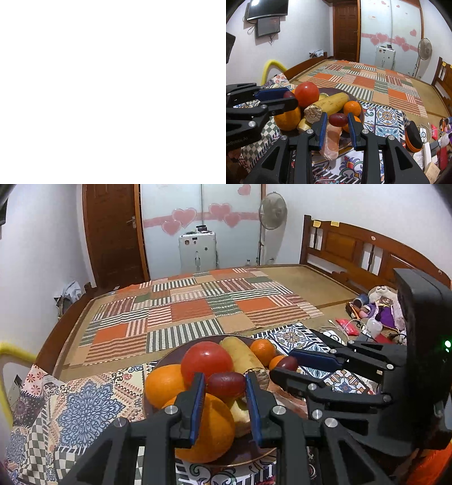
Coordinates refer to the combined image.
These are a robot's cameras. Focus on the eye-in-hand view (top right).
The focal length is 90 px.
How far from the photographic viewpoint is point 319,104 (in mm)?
132

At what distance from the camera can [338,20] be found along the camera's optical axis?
1936 mm

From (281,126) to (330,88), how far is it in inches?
6.84

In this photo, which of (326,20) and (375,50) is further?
(326,20)

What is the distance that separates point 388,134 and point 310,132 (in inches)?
6.72

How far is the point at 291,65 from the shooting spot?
141.4 centimetres

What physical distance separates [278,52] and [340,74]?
1084 millimetres

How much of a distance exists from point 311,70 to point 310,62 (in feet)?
0.404

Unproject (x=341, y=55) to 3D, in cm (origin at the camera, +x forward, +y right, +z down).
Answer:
(259.8, 16.3, -123.5)

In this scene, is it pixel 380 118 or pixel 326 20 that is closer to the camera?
pixel 380 118

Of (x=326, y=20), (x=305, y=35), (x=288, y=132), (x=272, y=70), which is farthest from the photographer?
(x=326, y=20)

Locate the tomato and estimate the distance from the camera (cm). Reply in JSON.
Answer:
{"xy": [307, 94], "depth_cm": 14.1}

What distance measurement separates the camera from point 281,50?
109.2 centimetres

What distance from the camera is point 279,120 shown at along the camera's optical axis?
118 millimetres

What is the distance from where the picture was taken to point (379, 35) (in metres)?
1.383

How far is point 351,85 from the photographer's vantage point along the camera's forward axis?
680 millimetres

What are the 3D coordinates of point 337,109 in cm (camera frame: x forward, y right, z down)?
(15.9, 0.1, 2.9)

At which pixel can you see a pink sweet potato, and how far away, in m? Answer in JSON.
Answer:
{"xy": [332, 141], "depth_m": 0.119}

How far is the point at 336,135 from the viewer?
13.4 cm

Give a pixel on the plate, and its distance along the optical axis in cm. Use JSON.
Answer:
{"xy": [362, 115], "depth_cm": 17.3}
